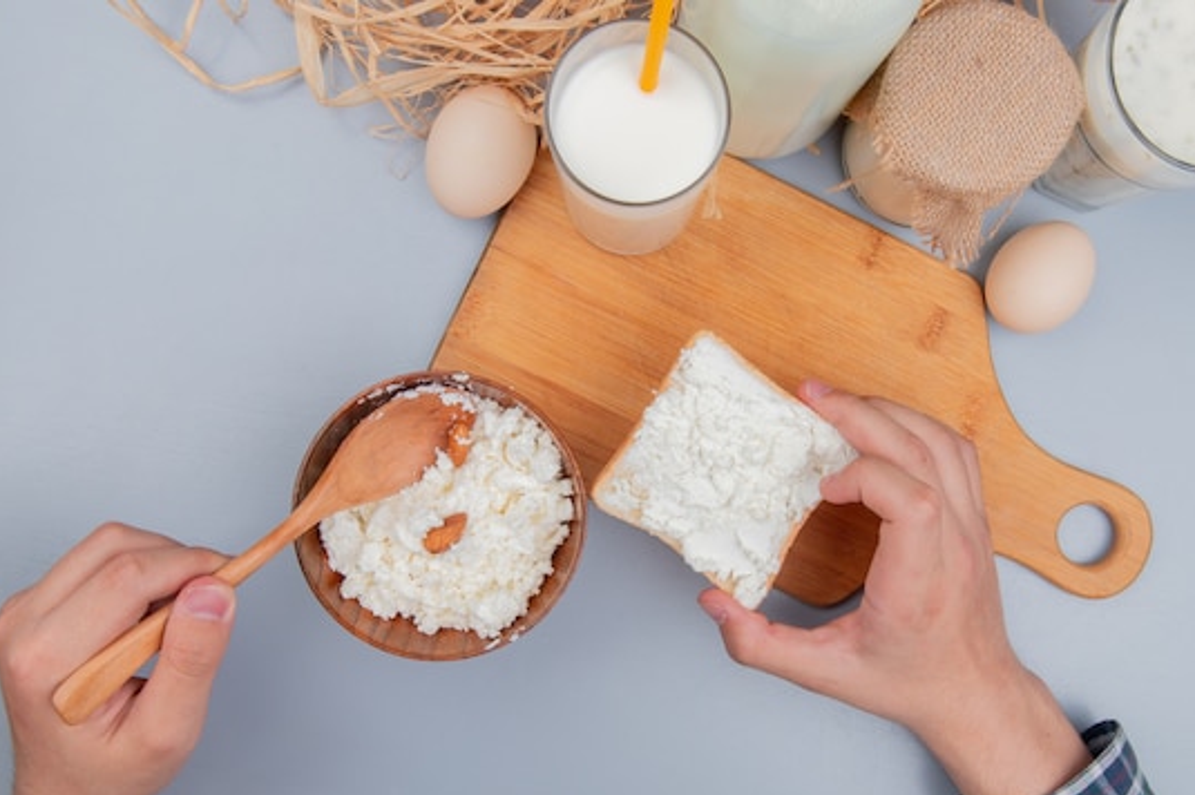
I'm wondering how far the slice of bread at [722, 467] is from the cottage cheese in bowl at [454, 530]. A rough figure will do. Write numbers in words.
five inches
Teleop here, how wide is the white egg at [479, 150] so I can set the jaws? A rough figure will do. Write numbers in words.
two inches
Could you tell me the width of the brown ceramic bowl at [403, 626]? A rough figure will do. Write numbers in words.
five inches
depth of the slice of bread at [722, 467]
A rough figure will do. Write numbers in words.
twenty-five inches
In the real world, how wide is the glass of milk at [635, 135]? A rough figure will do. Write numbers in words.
three inches
